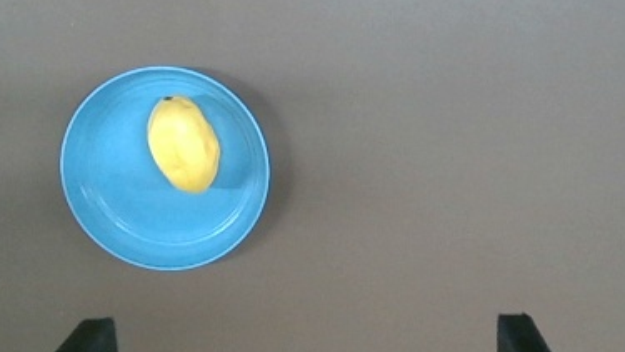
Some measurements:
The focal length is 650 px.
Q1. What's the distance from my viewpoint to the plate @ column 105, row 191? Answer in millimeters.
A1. Around 627 millimeters.

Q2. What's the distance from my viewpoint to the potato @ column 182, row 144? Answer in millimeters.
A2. Around 557 millimeters.

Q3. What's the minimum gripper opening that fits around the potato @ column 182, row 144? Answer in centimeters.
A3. Best guess: 5.8 centimeters.

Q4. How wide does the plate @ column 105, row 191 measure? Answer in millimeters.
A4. It's about 196 millimeters across.

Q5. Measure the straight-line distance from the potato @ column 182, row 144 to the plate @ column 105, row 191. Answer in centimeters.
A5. It's about 12.7 centimeters.

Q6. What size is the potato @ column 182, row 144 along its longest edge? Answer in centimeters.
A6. 8.4 centimeters.

